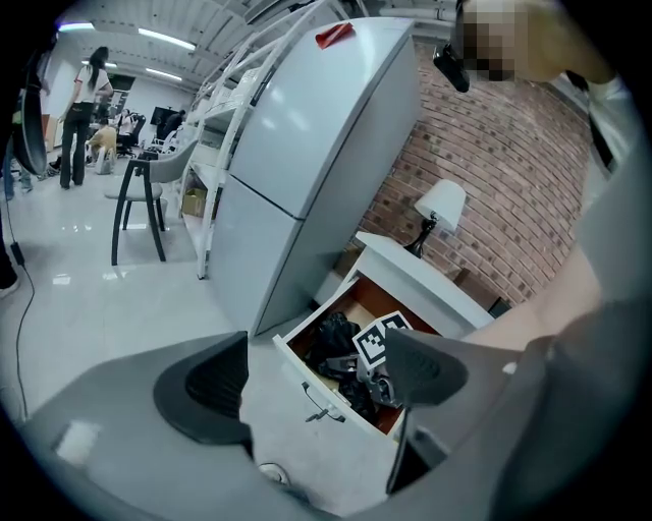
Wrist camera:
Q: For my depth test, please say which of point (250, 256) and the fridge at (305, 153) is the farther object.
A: point (250, 256)
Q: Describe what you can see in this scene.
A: A wide-angle view shows a bright indoor room with a pale, shiny floor, a tall fridge and a white cabinet with a lamp on top. The cabinet's drawer is open and holds dark items and a black-and-white patterned marker. There are people and chairs further back on the left, and part of another person is close by on the right.
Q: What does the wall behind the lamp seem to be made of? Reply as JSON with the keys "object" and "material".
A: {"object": "wall", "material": "brick"}
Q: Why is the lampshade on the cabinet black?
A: It isn't black; the lampshade is white.
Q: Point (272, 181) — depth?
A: about 44 cm
